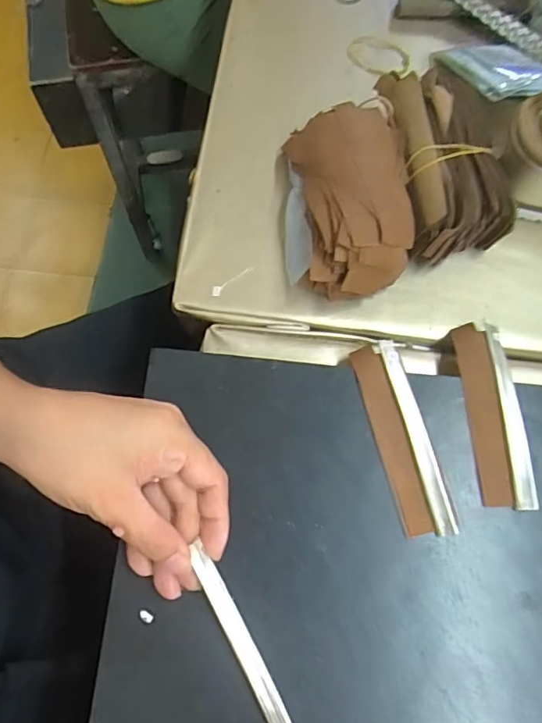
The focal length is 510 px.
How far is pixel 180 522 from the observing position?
26.5cm

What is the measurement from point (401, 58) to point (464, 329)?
25.1 cm

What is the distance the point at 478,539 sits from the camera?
29.4 cm

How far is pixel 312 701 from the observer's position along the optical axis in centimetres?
26.2

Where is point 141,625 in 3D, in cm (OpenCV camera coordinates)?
(-7.1, 14.4, 27.7)

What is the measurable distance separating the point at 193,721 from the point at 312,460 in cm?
15.0

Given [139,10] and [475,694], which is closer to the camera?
[475,694]

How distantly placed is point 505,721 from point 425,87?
1.274 ft

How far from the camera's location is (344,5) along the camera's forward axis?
45.4 cm

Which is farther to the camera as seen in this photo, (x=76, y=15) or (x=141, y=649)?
(x=76, y=15)

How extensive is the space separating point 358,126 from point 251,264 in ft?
0.38

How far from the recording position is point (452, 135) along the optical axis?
35.2 centimetres

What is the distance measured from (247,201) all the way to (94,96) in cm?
55.8

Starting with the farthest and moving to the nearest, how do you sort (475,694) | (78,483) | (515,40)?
(515,40) → (475,694) → (78,483)

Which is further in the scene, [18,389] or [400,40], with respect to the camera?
[400,40]

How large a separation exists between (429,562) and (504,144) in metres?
0.29

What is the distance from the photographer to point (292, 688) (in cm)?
26.4

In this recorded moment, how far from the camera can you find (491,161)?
353mm

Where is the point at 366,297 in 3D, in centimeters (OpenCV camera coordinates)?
(6.7, -4.5, 36.1)

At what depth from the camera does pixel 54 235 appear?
50.04 inches

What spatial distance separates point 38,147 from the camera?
1.27 meters

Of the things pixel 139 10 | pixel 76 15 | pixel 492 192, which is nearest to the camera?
pixel 492 192

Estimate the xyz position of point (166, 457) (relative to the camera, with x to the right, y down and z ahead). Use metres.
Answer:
(-0.051, 0.047, 0.248)
